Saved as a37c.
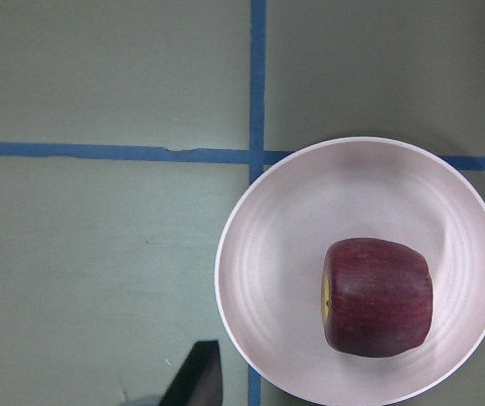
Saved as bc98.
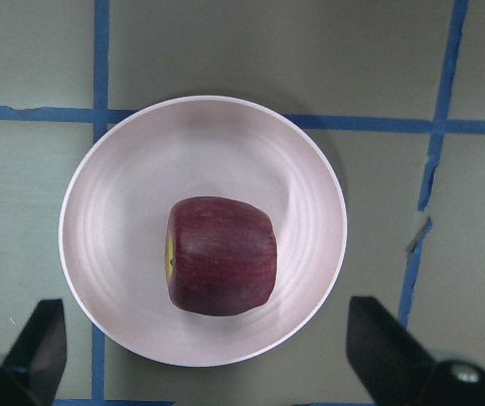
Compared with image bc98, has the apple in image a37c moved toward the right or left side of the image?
Right.
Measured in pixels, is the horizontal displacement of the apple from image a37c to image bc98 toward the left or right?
Left.
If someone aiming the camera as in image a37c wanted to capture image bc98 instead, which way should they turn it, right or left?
Right.
